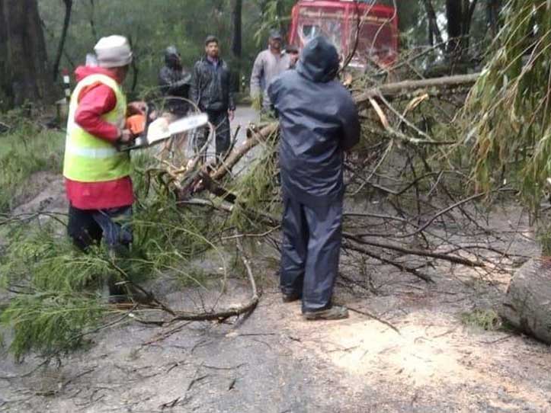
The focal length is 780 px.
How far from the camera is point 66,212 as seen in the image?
8.18m

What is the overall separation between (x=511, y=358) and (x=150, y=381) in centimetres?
199

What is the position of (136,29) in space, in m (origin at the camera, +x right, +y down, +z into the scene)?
(-5.65, -7.17, 31.79)

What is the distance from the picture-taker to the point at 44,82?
57.2ft

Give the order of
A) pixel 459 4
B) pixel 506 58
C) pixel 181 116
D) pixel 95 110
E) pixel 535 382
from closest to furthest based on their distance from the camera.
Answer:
pixel 506 58
pixel 535 382
pixel 95 110
pixel 181 116
pixel 459 4

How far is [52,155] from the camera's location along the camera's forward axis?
32.2 feet

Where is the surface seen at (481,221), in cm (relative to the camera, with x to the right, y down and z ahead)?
(181, 13, 689)

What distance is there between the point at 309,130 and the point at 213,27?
107 ft

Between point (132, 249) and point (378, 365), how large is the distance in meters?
2.03

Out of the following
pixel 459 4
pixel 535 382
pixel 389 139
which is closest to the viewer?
pixel 535 382

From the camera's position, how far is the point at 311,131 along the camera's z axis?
4.97 m

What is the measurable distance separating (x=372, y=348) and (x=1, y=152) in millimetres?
6032

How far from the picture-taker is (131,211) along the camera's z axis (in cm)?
542

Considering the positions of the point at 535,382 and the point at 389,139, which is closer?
the point at 535,382

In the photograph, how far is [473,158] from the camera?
4.11 meters

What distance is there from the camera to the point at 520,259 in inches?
236

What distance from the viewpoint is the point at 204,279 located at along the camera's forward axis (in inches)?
221

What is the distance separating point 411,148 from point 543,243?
51.0 inches

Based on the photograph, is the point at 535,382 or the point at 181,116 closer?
the point at 535,382

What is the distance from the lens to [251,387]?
13.4ft

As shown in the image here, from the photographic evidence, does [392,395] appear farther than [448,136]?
No

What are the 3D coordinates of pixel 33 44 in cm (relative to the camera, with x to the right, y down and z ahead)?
(-555, -372, 1804)

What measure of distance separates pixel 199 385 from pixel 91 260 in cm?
117
